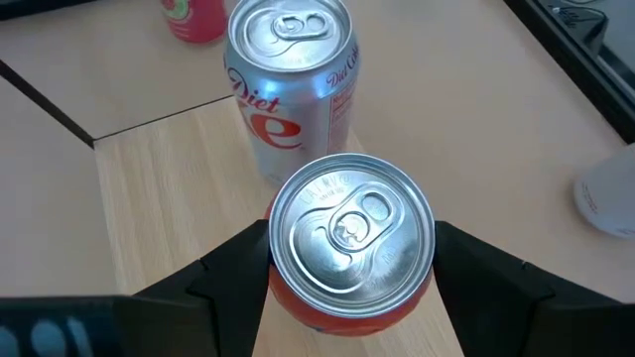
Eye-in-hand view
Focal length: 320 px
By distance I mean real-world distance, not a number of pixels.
How much distance lies between the point at (27, 124) and the point at (108, 254), point to point? 16.8 centimeters
In terms of distance to the camera, which is greater: the point at (504, 154) or the point at (294, 210)? The point at (504, 154)
Give me the direct distance from the point at (506, 222) to the point at (213, 85). 30.2 centimeters
distance from camera to the point at (213, 85)? 32.5 centimeters
What's the depth of the point at (12, 172) in this frame? 28.6 centimeters
